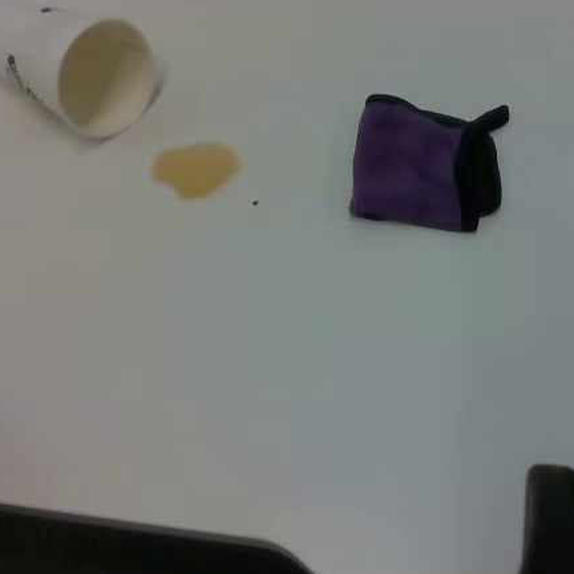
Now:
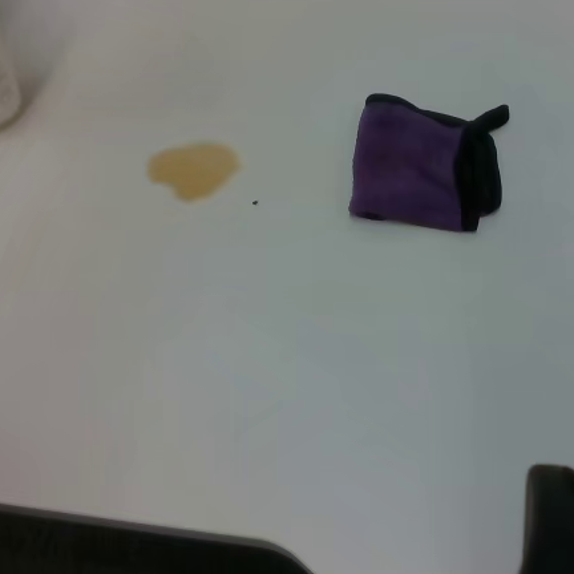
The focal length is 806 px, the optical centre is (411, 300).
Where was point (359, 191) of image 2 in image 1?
[359, 192]
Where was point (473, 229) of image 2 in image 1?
[473, 229]
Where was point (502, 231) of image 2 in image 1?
[503, 231]
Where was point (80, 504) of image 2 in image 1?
[80, 504]
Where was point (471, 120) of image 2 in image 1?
[471, 120]
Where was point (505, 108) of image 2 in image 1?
[505, 108]
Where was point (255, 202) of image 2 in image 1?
[256, 202]
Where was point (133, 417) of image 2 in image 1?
[133, 417]
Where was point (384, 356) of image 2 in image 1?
[384, 356]
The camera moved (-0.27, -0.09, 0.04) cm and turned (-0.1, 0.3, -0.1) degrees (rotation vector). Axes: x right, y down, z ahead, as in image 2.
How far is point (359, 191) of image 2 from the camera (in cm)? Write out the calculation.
Match in image 1: (359, 192)
Lens distortion: small
With the camera's turn undone = (359, 192) rotated by (0.1, -0.3, 0.1) degrees = (355, 190)
Shift in x = 355 - 359 = -4 px, too small to triangulate
Depth by eye ≈ 58.9 cm
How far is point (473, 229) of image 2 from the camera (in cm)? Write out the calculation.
Match in image 1: (473, 229)
Lens distortion: small
With the camera's turn undone = (473, 229) rotated by (0.1, -0.3, 0.1) degrees = (469, 228)
Shift in x = 469 - 473 = -4 px, too small to triangulate
Depth by eye ≈ 58.9 cm
